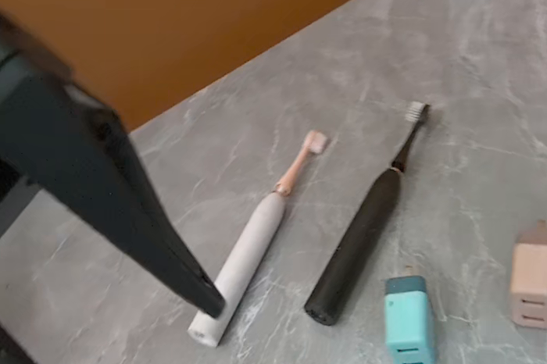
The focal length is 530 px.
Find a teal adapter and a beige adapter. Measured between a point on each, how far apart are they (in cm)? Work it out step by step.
Teal adapter: at (410, 315), depth ≈ 32.1 cm
Beige adapter: at (535, 254), depth ≈ 31.9 cm
Gap in the image plane ≈ 8.4 cm
Depth gap = 32.1 − 31.9 = 0.2 cm
Distance = √(gap in the image plane² + depth gap²) = √(8.4² + 0.2²) = 8.4 cm
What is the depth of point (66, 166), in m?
0.132
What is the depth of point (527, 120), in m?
0.448
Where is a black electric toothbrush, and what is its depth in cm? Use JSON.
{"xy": [348, 260], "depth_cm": 39.0}
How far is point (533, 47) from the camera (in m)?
0.506
